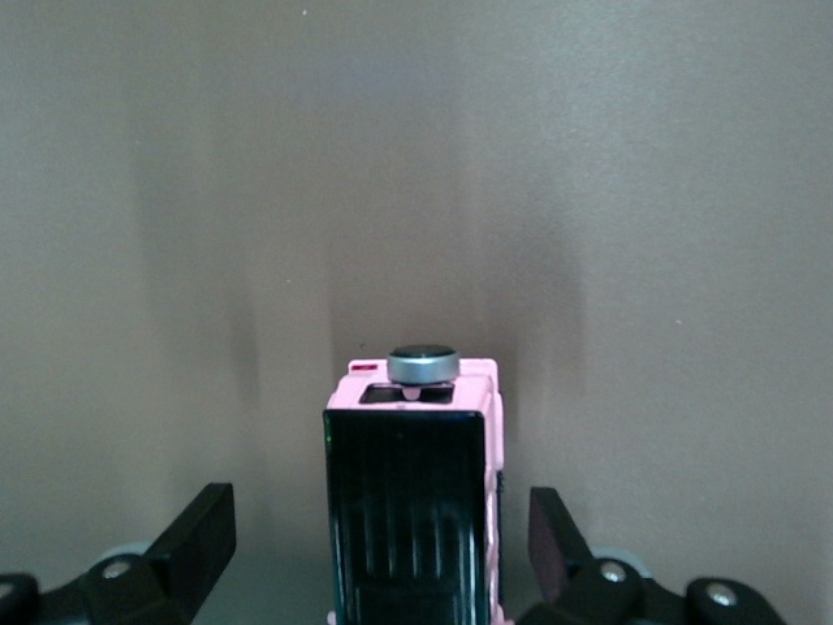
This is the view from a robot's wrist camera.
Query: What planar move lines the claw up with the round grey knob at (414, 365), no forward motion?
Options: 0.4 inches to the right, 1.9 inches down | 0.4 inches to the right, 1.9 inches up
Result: 0.4 inches to the right, 1.9 inches up
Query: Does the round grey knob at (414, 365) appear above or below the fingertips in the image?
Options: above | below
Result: above
